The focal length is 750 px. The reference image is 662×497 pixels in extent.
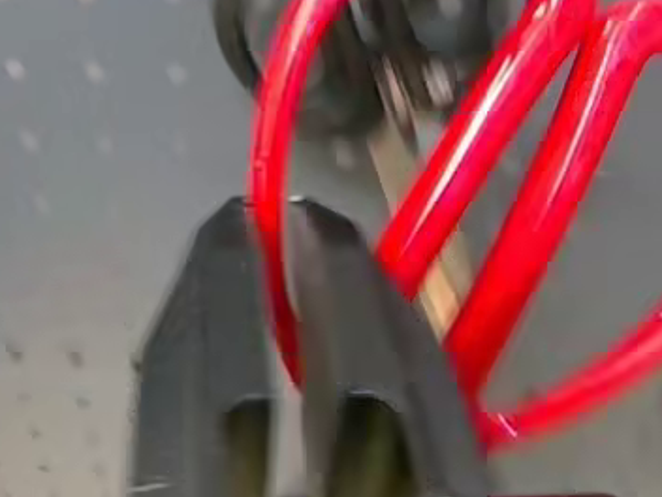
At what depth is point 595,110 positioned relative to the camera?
0.111m

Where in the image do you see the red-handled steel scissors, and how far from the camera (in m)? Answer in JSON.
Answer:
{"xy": [527, 240], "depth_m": 0.112}

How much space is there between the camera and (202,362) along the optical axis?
87mm

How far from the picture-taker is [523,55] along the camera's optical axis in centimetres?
11.4

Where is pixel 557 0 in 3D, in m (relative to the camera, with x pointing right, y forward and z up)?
(0.033, 0.112, 0.037)

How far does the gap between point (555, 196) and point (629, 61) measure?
2.3 centimetres

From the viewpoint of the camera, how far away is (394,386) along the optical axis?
0.085 metres

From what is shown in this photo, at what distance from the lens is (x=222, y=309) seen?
0.312ft

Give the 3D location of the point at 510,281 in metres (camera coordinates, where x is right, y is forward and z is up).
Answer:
(0.026, 0.113, -0.005)

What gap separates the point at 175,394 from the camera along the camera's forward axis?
83 mm

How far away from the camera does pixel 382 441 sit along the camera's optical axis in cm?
8.4

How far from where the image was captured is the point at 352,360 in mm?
89
